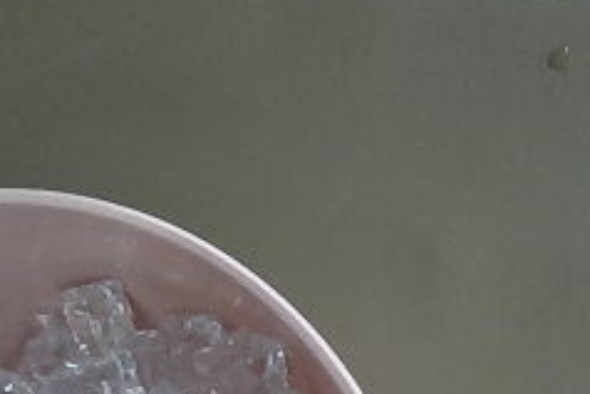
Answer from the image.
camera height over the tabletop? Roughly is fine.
It's 34 centimetres up.
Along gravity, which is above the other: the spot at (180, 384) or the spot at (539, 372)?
The spot at (180, 384) is higher.
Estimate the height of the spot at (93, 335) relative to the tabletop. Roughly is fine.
It's 4 centimetres up.
